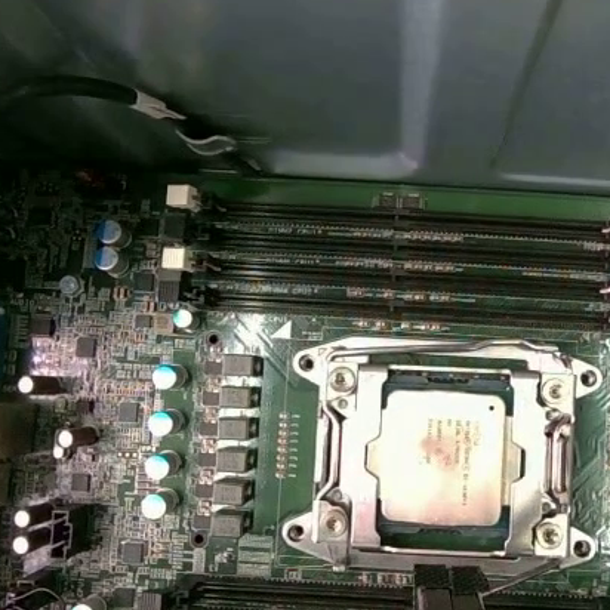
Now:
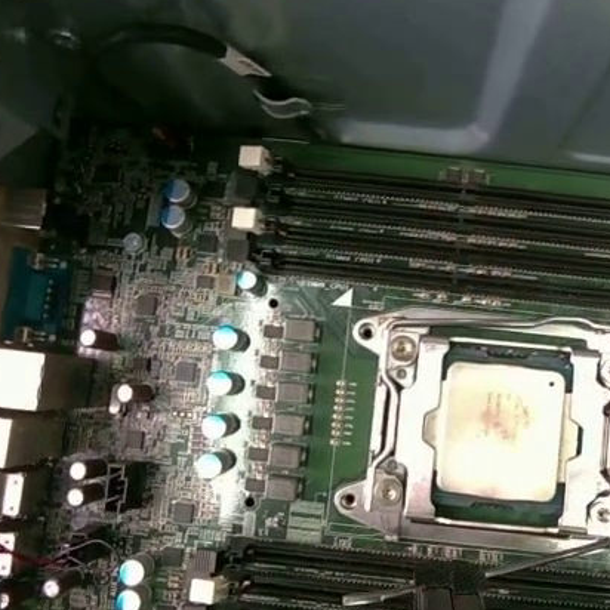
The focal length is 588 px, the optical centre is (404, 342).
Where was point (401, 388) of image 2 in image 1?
[343, 418]
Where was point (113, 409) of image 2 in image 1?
[57, 453]
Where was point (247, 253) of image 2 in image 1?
[179, 294]
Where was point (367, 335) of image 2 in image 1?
[308, 366]
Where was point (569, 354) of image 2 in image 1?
[508, 376]
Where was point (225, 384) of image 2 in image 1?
[167, 423]
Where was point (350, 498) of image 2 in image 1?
[298, 530]
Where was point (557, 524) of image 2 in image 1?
[504, 547]
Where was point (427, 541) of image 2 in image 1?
[376, 569]
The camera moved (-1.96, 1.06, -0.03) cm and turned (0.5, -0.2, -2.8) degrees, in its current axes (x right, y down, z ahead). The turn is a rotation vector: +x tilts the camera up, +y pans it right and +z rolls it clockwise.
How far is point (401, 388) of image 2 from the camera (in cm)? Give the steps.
In image 1: (343, 418)
Lens distortion: small
Without the rotation = (343, 418) rotated by (-0.5, 0.2, 2.8) degrees = (341, 420)
Parallax in x = 341 - 401 = -60 px
Pixels from centre = 341 - 404 = -63 px
Depth = (focal length * move right - pixels from centre * move ahead) / parallax = (588 * (-1.96) - (-63) * (-0.03)) / (-60) = (-1152.48 - 1.89) / (-60) = -1154.37 / (-60) = 19.2 cm
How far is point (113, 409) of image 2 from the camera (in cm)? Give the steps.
In image 1: (57, 453)
Lens distortion: small
Without the rotation = (57, 453) rotated by (-0.5, 0.2, 2.8) degrees = (54, 441)
Parallax in x = 54 - 113 = -59 px
Pixels from centre = 54 - 404 = -350 px
Depth = (focal length * move right - pixels from centre * move ahead) / parallax = (588 * (-1.96) - (-350) * (-0.03)) / (-59) = (-1152.48 - 10.5) / (-59) = -1162.98 / (-59) = 19.7 cm
